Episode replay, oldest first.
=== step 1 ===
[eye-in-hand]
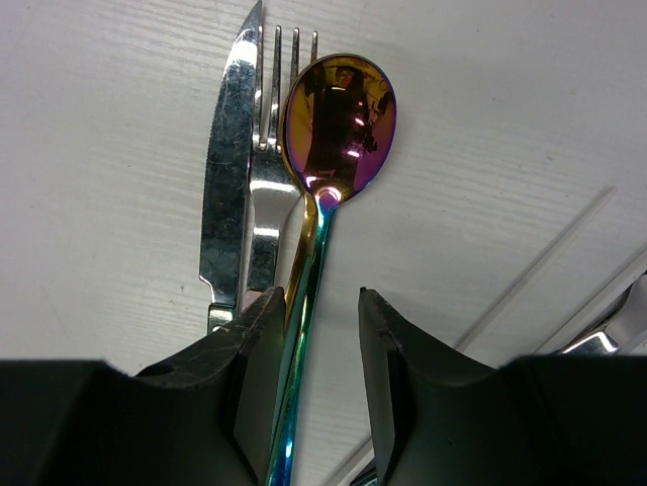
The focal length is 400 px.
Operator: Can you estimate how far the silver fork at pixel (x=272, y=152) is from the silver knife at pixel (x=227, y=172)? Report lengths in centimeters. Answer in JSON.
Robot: {"value_cm": 2}
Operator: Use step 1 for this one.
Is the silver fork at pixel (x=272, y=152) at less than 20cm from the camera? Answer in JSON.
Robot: {"value": true}
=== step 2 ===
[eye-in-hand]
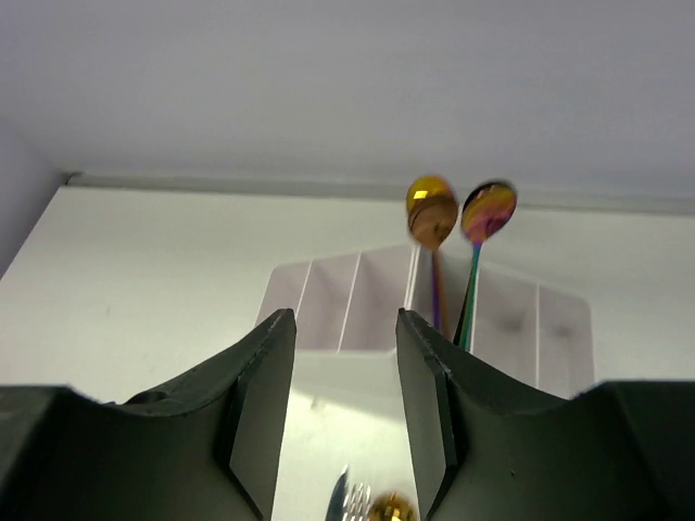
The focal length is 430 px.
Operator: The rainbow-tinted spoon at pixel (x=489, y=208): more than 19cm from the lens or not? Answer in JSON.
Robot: {"value": true}
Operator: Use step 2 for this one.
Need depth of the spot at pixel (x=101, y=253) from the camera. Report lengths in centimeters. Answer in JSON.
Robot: {"value_cm": 58}
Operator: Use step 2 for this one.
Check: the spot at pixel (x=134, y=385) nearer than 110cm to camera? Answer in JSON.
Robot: {"value": true}
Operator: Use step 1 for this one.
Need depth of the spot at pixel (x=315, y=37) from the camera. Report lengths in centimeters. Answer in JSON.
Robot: {"value_cm": 15}
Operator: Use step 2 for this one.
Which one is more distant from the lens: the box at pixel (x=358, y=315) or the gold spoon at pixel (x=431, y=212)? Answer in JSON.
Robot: {"value": "box"}
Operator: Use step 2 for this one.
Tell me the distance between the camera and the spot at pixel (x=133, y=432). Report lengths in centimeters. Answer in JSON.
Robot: {"value_cm": 5}
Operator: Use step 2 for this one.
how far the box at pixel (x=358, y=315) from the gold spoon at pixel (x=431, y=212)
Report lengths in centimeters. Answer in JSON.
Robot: {"value_cm": 11}
